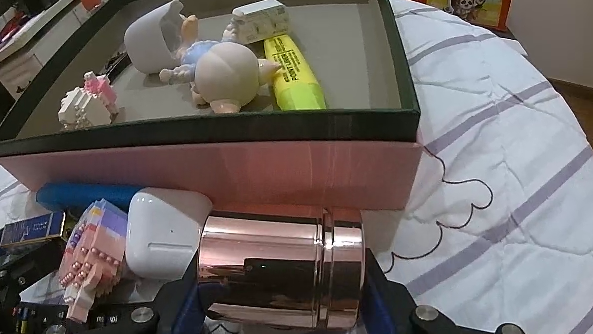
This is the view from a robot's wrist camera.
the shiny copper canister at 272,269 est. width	5 cm.
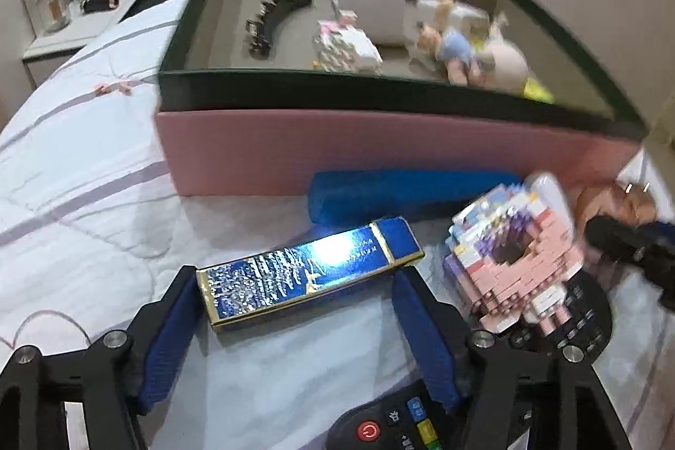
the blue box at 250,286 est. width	2 cm.
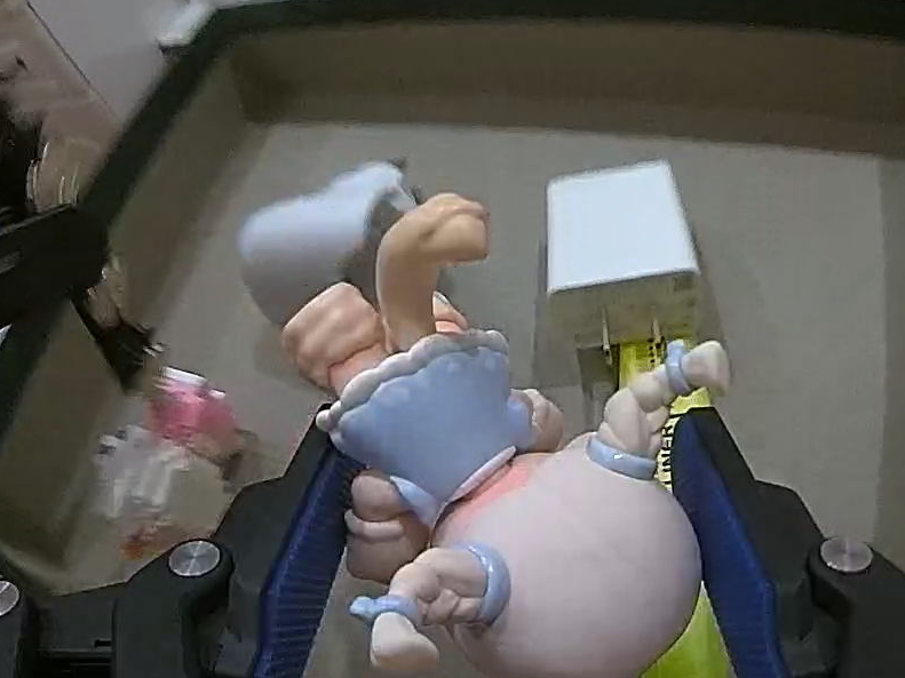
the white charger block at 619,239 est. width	4 cm.
